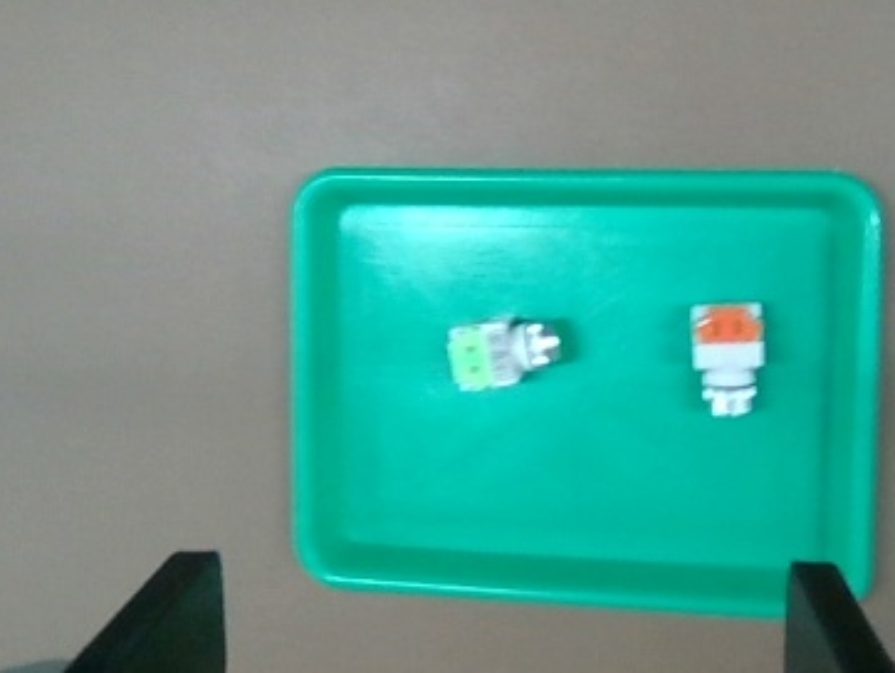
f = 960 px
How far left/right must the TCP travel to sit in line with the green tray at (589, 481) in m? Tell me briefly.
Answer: Close to 0.023 meters to the right.
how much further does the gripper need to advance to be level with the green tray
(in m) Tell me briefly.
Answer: Something like 0.403 meters.
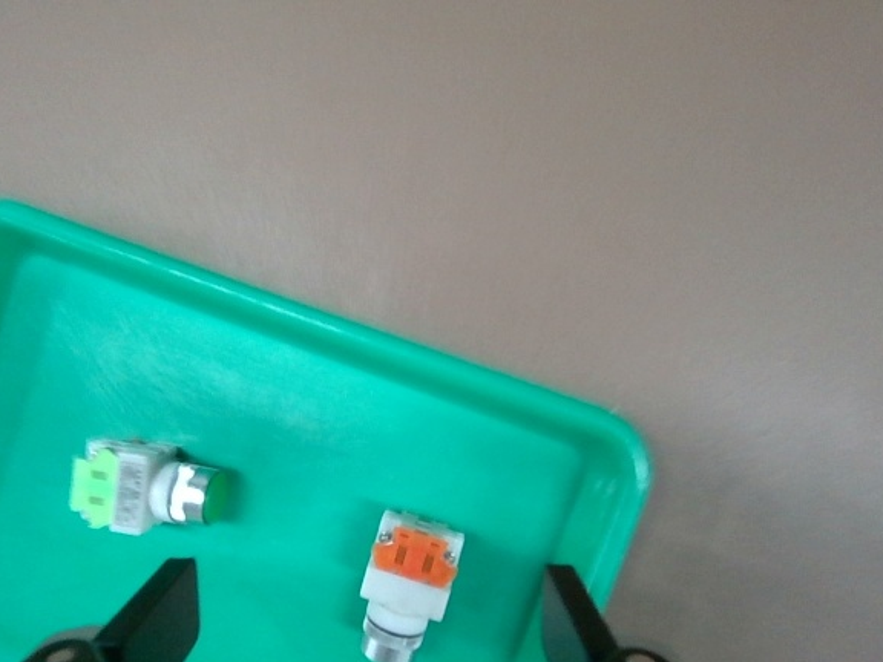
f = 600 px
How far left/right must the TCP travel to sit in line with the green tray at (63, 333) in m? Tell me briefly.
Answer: Close to 0.161 meters to the left.
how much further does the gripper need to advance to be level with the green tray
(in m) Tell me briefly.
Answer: Something like 0.136 meters.
